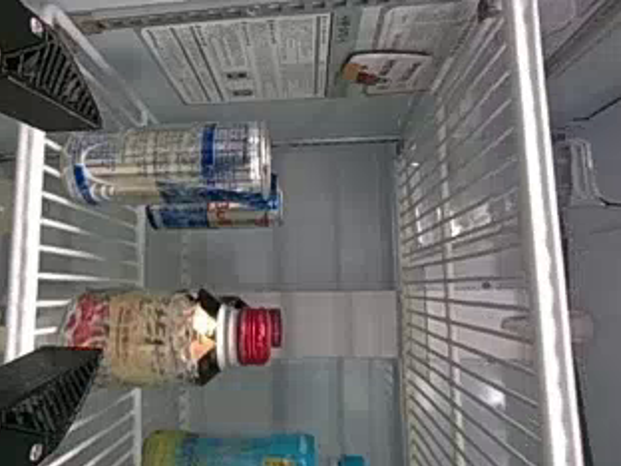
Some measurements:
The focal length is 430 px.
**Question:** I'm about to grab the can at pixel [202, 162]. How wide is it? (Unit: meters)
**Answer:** 0.049 meters.

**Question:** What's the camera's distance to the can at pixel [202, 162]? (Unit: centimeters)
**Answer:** 26.9 centimeters.

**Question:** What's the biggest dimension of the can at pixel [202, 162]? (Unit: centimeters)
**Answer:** 13.3 centimeters.

